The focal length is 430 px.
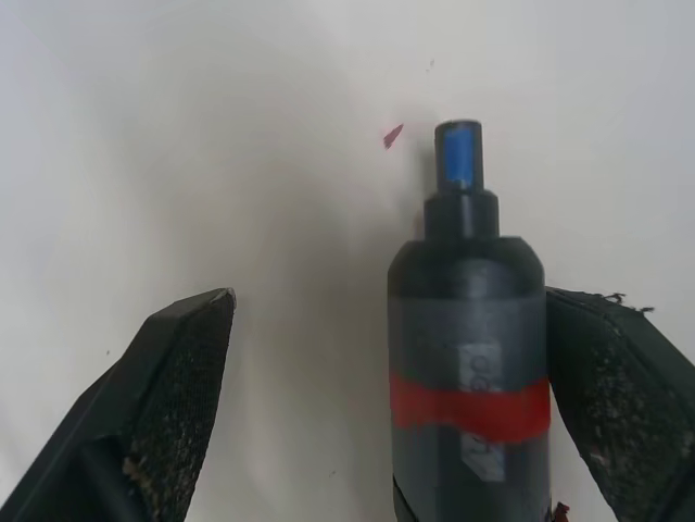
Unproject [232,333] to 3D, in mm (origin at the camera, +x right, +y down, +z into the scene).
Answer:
(-31, 19, 116)

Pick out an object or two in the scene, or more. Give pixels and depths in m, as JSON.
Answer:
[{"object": "electric screwdriver", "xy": [467, 327], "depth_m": 0.079}]

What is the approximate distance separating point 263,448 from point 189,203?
7.0 cm

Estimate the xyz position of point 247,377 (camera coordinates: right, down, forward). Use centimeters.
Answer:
(-2.7, 3.1, 11.5)

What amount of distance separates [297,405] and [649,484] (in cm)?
7.7

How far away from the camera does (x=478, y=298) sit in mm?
79

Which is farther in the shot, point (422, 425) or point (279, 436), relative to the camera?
point (279, 436)

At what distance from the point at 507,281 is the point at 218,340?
2.36 inches

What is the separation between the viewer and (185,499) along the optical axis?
7.1 cm

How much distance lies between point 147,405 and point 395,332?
0.049 m

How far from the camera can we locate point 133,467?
58 mm

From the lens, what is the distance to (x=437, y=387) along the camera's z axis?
8.2 cm

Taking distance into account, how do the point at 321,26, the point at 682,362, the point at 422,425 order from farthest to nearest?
the point at 321,26 > the point at 422,425 > the point at 682,362

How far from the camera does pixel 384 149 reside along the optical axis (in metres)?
0.110

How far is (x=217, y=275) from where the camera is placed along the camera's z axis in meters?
0.116

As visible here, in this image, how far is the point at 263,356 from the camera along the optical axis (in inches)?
4.50

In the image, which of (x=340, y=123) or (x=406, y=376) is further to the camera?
(x=340, y=123)

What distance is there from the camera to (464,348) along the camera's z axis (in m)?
0.080
